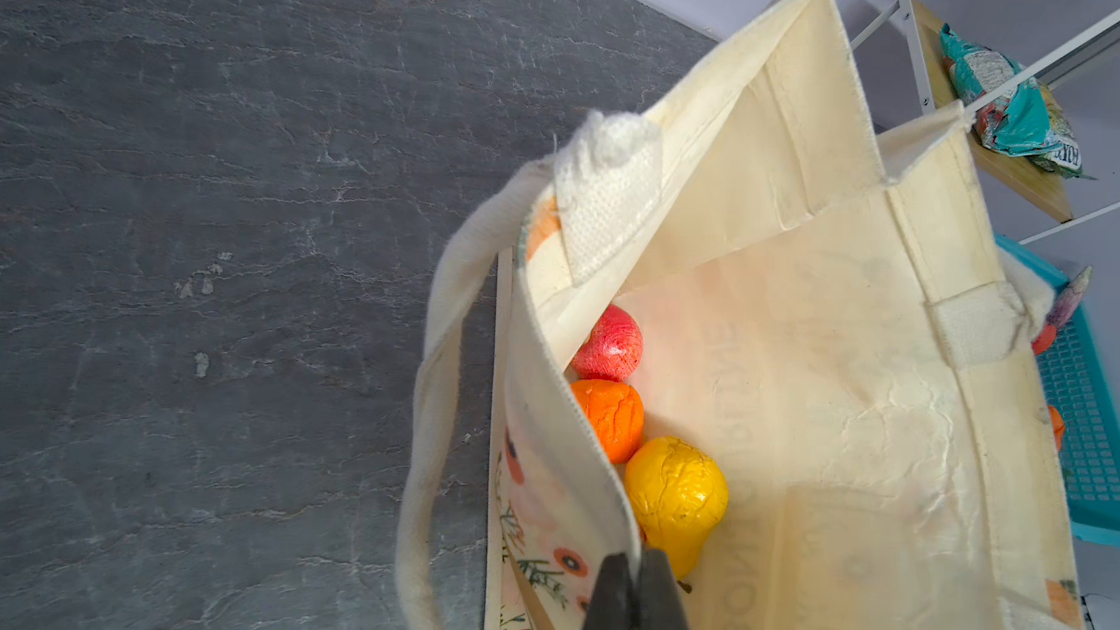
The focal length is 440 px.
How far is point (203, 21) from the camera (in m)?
0.324
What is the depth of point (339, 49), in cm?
36.5
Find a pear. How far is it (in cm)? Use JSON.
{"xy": [675, 497], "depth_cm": 27.6}
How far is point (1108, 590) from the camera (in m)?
0.626
